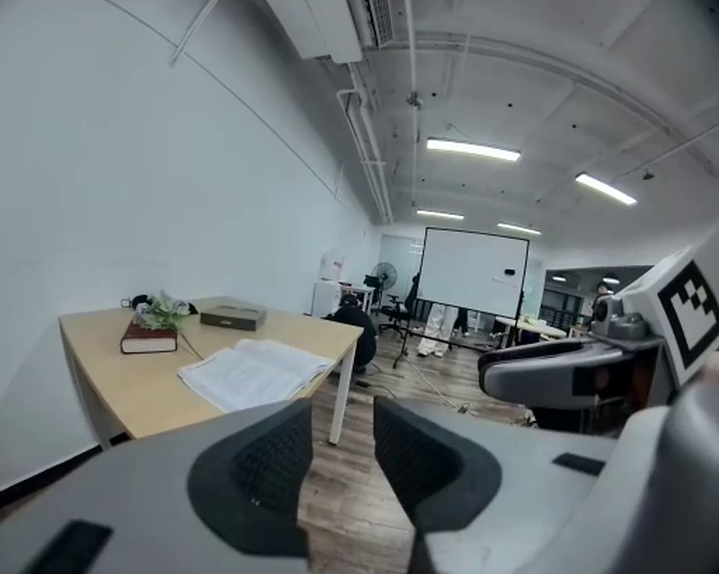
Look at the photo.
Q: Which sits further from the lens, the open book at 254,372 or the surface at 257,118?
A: surface at 257,118
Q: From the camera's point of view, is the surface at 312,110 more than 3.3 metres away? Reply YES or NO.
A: NO.
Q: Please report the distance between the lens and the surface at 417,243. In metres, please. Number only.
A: 5.72
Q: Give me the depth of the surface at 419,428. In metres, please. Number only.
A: 0.06
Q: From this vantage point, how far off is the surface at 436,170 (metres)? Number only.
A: 4.78
